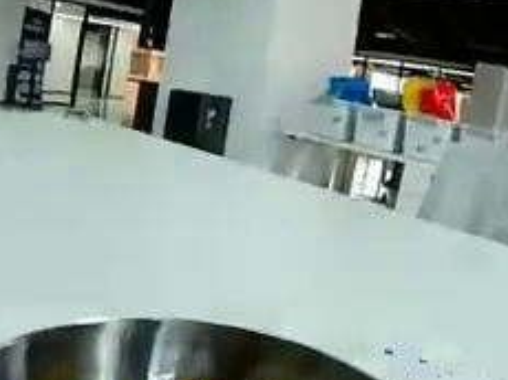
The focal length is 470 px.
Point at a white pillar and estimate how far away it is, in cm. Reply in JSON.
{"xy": [266, 1], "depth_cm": 280.9}
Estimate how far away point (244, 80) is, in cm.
292.2
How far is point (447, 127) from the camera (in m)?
2.11
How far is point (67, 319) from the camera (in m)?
0.36
